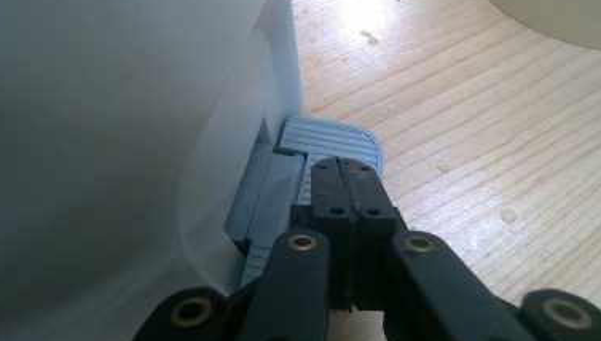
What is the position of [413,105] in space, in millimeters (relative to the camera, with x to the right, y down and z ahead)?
(51, -29, 154)

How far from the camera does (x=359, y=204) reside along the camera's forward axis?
0.08m

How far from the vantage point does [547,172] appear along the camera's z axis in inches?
5.15

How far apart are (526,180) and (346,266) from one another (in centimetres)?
9.3

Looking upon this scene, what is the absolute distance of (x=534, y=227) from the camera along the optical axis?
0.12 metres

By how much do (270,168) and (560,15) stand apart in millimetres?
159

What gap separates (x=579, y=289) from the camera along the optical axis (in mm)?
109

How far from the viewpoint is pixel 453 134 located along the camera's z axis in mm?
144

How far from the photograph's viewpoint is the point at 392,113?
0.501 feet

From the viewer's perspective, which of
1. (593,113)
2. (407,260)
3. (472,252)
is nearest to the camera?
(407,260)

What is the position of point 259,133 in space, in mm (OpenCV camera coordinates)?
(-14, -12, 116)

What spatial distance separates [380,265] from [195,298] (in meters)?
0.04

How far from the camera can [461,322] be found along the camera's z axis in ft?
0.16

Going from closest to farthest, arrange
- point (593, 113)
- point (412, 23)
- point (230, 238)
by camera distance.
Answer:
point (230, 238) < point (593, 113) < point (412, 23)

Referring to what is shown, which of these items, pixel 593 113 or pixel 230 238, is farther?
pixel 593 113

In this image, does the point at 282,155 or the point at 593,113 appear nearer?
the point at 282,155

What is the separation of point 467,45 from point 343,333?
148mm

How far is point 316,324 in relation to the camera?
50 mm

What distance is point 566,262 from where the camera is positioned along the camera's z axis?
11.3 cm

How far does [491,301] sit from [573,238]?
0.09 m

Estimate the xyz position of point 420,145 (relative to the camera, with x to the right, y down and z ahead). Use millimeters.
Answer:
(50, -10, 143)

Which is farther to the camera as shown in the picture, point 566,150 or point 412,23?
point 412,23

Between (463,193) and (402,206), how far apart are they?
0.93 inches
